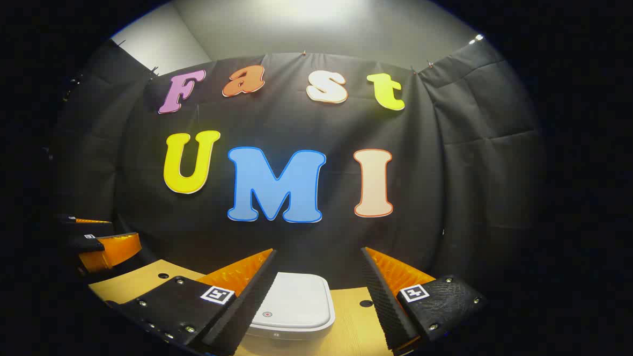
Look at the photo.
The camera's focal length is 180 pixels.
What's the depth to point (367, 81) in m? Just the number. Answer: 0.707
Find the distance between point (282, 50) and the camera. (in m) Just the number. Answer: 0.676
Order point (403, 102) and point (224, 197) by distance to the camera: which is closest? Answer: point (224, 197)
camera to point (196, 237) distance pls
(in m) Just the number. Answer: 0.524
How far away from the viewer does point (330, 60) sit in m? Just the number. Answer: 0.691
How far would I have to move to get from point (330, 60) to point (224, 197) in a straight line in m? Just the number. Answer: 0.870
